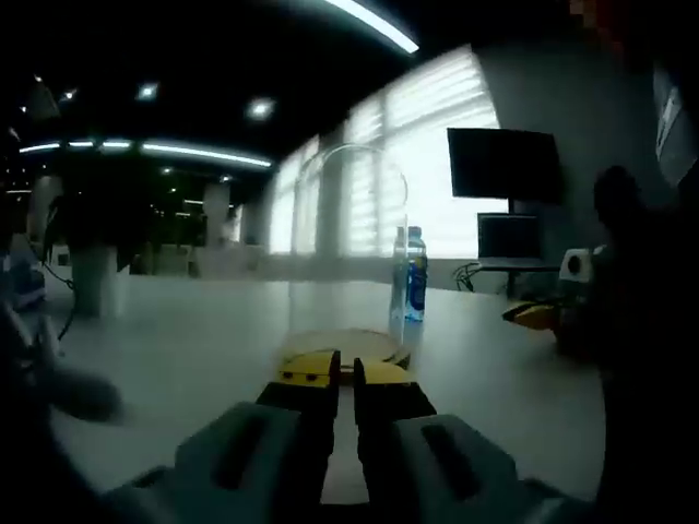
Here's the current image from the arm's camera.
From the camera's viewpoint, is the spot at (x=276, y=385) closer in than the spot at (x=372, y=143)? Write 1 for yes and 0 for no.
1
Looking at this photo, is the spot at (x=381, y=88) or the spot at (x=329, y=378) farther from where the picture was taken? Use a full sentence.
In this photo, of the spot at (x=381, y=88) and the spot at (x=329, y=378), the more distant one is the spot at (x=381, y=88).
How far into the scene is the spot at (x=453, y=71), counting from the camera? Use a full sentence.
The distance from the camera to the spot at (x=453, y=71) is 141.2 centimeters.
